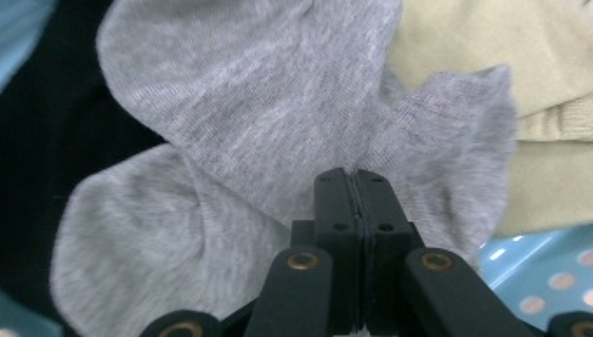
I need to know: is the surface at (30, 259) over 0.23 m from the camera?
Nope
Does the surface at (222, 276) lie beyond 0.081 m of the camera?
Yep
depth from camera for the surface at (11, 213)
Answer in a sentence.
The picture puts the surface at (11, 213) at a depth of 0.12 m.
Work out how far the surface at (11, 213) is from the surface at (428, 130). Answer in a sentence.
Taking depth into account, the surface at (11, 213) and the surface at (428, 130) are 0.13 m apart.
